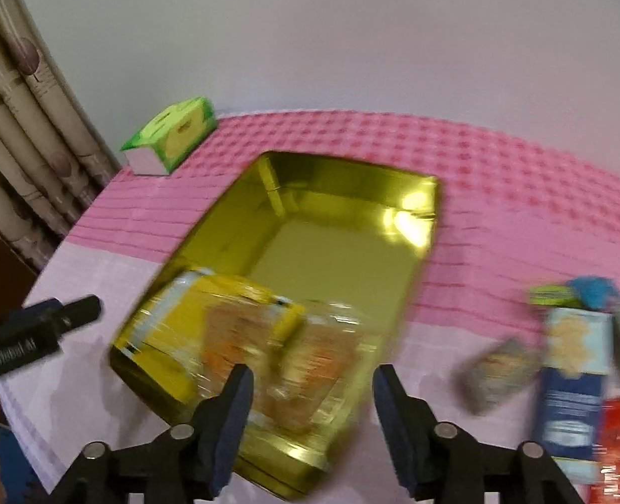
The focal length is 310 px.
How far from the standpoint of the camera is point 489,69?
0.272 m

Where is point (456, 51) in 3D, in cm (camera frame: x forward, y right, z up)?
(27.6, 16.9, 24.3)

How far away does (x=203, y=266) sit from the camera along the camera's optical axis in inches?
9.89

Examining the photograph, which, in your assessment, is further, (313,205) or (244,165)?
(244,165)

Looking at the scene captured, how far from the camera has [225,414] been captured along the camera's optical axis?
0.078 metres

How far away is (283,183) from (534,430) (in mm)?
302

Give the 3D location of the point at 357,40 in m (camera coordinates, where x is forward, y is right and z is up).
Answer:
(0.321, 0.058, 0.271)

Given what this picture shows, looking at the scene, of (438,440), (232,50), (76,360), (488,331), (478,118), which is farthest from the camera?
(232,50)

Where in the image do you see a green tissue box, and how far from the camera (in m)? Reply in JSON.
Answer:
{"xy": [174, 136], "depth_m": 0.392}

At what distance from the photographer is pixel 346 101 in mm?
401

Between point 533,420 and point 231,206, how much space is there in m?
0.289

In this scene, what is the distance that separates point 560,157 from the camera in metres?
0.278

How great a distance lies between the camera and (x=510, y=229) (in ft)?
0.753

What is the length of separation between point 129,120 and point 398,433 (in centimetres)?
80.6

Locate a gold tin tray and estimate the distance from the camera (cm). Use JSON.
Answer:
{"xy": [354, 203], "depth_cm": 28.0}

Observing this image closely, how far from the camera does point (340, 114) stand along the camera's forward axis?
0.405 m

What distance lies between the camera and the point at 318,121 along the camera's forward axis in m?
0.403

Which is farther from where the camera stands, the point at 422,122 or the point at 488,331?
the point at 422,122

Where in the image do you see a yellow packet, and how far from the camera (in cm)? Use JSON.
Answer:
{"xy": [194, 323], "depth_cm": 19.2}

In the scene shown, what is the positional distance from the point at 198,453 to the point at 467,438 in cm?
7.1
